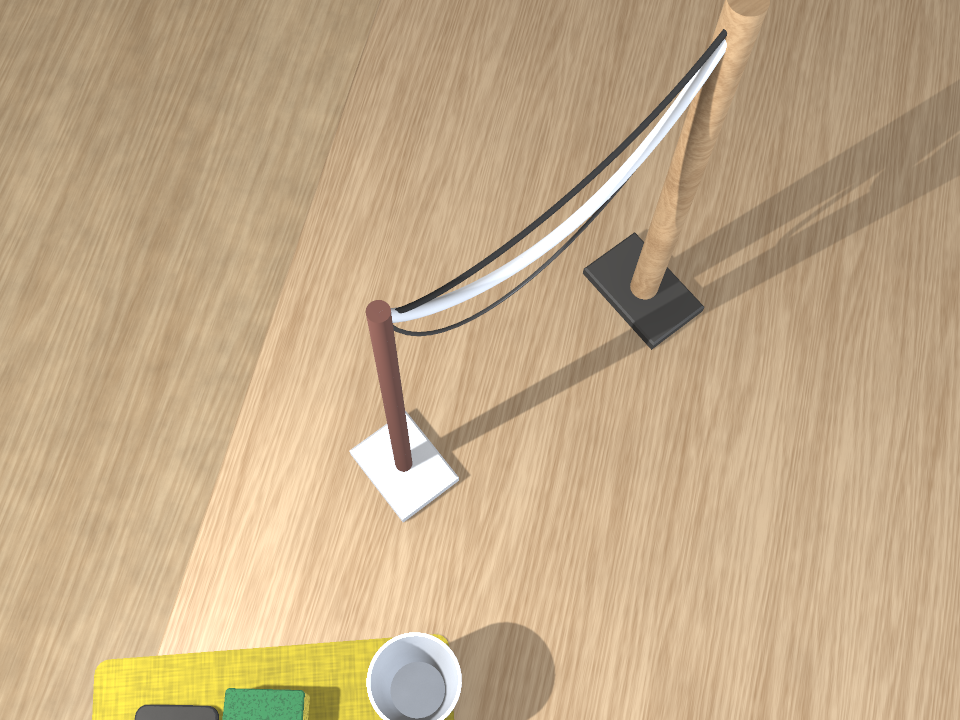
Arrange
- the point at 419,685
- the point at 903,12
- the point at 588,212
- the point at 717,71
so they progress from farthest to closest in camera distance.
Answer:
the point at 903,12 → the point at 419,685 → the point at 588,212 → the point at 717,71

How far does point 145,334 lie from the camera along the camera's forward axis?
1.931m

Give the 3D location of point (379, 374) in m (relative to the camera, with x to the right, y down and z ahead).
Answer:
(-0.071, 0.010, 0.783)

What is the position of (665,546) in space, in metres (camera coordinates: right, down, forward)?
(0.169, 0.170, 1.004)

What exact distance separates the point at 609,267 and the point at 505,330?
12.1 centimetres

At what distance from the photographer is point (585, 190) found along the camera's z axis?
1.139m

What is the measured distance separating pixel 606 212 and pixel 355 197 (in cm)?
25.8

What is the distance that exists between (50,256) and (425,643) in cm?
136.8

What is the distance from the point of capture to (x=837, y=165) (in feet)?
3.791

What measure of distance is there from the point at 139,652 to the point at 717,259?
44.88 inches

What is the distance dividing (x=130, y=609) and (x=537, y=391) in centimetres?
99.9

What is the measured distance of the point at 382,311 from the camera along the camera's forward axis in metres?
0.695

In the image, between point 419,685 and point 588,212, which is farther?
point 419,685

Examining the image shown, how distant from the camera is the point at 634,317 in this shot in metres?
1.071

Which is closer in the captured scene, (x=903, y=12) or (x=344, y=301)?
(x=344, y=301)

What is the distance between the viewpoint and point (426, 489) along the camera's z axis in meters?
1.004

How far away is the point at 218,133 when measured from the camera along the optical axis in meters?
2.084

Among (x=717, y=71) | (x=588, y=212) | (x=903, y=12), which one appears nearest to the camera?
(x=717, y=71)

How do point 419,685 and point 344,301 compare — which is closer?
point 419,685

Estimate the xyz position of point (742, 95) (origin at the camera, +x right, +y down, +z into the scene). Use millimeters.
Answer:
(282, -285, 1186)

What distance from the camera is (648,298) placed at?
1.077m

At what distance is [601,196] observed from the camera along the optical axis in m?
0.795

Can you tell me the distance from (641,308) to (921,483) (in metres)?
0.307
